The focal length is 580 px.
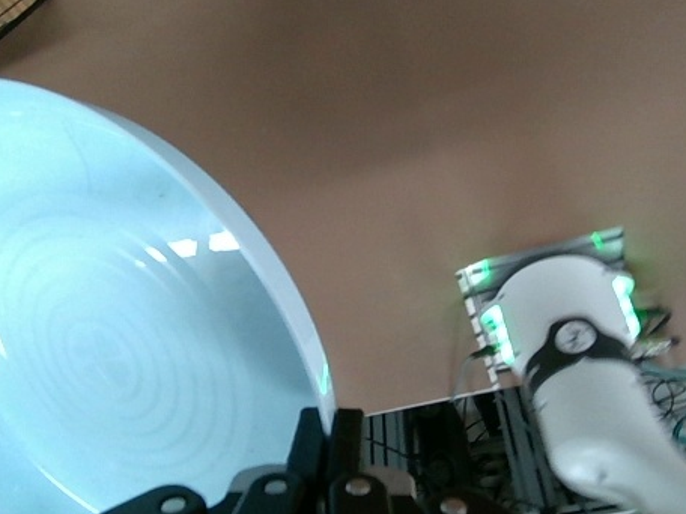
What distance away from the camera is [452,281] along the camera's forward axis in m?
0.71

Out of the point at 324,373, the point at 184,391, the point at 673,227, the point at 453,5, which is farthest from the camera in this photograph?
the point at 673,227

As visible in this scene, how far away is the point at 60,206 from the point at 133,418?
0.224 feet

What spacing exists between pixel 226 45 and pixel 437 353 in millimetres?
503

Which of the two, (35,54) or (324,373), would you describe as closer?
(324,373)

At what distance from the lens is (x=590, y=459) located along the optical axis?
531mm

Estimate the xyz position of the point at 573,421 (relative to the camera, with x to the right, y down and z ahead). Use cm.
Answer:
(21.6, 15.4, 53.8)

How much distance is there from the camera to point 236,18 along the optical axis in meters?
0.49

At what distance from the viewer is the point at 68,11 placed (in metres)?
0.49

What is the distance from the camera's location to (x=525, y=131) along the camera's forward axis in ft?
1.85

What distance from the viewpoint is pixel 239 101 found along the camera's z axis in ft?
1.80

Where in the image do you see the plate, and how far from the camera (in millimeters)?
(86, 338), 180 millimeters

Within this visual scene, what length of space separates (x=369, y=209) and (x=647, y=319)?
1.255 feet

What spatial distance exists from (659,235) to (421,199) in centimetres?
28.7

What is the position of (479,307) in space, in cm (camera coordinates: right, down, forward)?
(17.3, 6.3, 73.1)

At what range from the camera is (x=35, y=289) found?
0.586ft

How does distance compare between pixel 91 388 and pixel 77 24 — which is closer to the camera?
pixel 91 388

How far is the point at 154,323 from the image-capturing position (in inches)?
6.83
